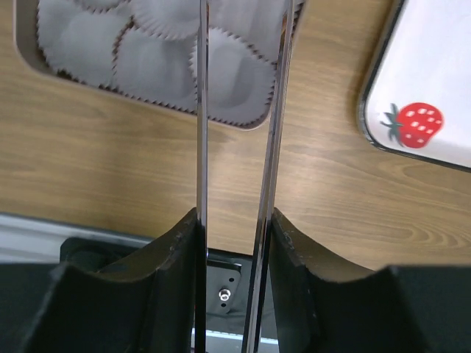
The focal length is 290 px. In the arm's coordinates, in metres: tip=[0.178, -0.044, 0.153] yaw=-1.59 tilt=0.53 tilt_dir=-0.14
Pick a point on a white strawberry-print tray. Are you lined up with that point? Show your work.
White strawberry-print tray: pixel (416, 98)
Going straight down, the gripper lands at: (226, 146)
Error right in the picture ≈ 0.186 m
Error up in the picture ≈ 0.045 m
Picture right, in the arm's axes = (cos(yaw), sin(yaw)) = (cos(-1.59), sin(-1.59)) = (-0.019, -1.000)
Picture up, in the arm's axes = (-sin(yaw), cos(yaw)) = (1.000, -0.019)
Move = error right × picture right + error up × picture up = 0.186 × (-0.019, -1.000) + 0.045 × (1.000, -0.019) = (0.041, -0.187) m
New position = tip + move = (0.178, -0.044) + (0.041, -0.187) = (0.219, -0.231) m
Length of the move = √(0.041² + (-0.187)²) = 0.191 m
Lined up (within 0.02 m)? 0.191 ≥ 0.02, so no
